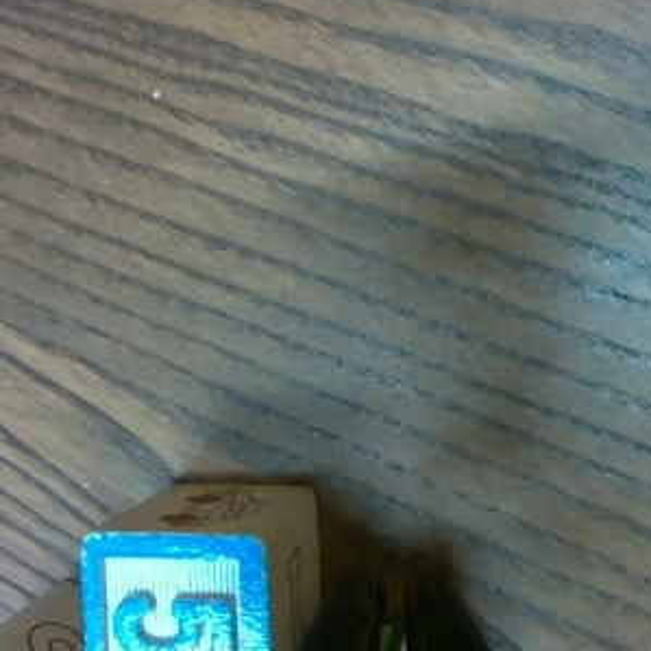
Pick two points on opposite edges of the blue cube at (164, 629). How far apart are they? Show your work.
Actual size ≈ 3.0 cm
Edges: (83, 629), (268, 629)
Size in pixels = 268 − 83 = 185 px
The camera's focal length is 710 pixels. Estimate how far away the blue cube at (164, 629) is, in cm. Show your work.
Depth = focal length × actual size ÷ size in pixels = 710 × 3.0 ÷ 185 = 11.5 cm
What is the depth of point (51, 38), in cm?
13.6
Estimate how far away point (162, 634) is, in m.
0.108
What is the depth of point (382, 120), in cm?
12.9
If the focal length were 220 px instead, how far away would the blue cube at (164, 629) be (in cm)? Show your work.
Depth = focal length × actual size ÷ size in pixels = 220 × 3.0 ÷ 185 = 3.6 cm
